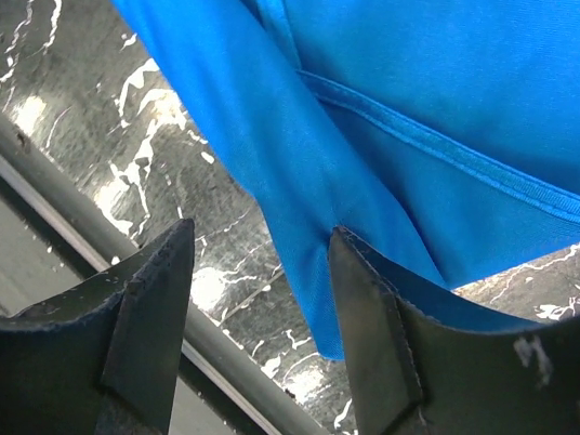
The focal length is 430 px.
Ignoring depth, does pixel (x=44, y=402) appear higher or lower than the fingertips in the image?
lower
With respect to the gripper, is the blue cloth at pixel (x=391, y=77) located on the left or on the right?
right
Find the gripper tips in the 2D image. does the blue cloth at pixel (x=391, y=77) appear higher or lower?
higher
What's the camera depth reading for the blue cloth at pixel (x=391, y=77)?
0.146 metres
